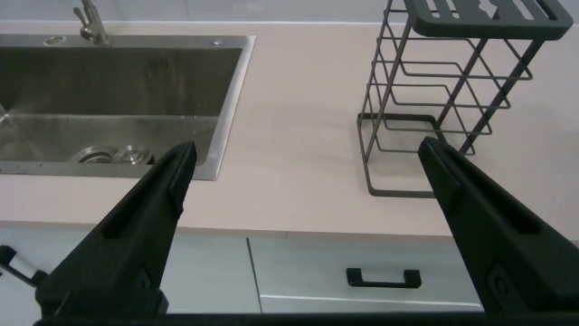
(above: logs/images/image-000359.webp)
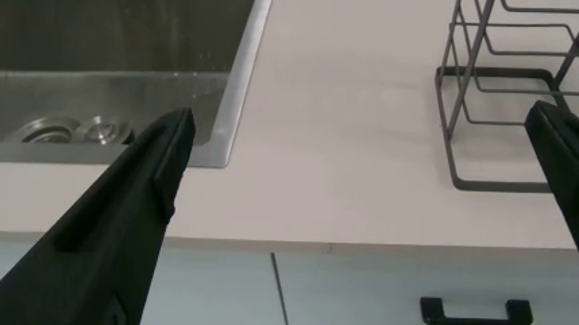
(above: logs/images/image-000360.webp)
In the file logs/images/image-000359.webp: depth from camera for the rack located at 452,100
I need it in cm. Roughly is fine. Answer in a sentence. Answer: I'd say 38 centimeters.
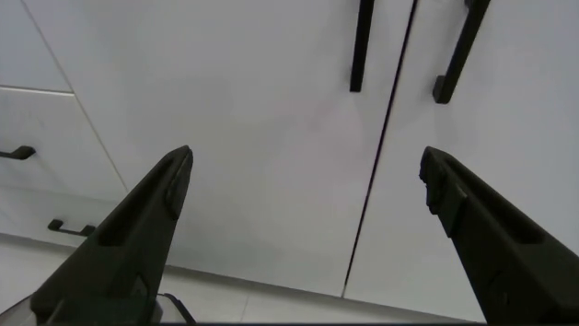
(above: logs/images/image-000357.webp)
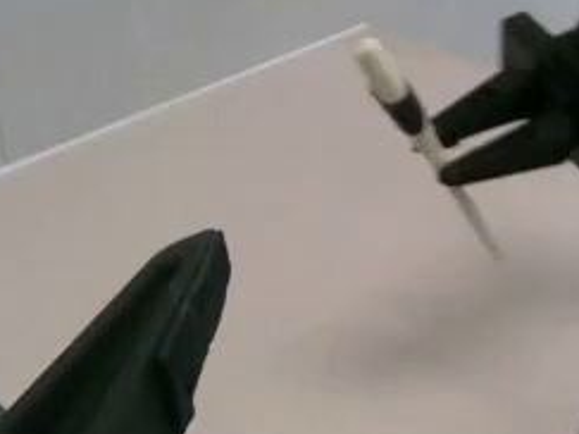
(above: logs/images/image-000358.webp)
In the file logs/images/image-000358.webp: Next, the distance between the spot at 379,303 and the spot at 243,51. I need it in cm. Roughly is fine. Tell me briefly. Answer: ~50 centimeters
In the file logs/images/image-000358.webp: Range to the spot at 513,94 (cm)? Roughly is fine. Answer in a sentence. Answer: It's 46 centimeters away.
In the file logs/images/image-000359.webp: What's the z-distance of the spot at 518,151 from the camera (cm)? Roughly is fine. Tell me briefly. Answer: Close to 38 centimeters.
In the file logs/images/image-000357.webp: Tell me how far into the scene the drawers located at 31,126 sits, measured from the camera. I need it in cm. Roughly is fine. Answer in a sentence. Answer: I'd estimate 44 centimeters.
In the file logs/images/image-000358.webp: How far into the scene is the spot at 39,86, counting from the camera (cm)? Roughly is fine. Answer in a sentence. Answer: That's 82 centimeters.
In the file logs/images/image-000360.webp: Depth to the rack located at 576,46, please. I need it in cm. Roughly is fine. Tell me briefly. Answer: 36 centimeters, roughly.
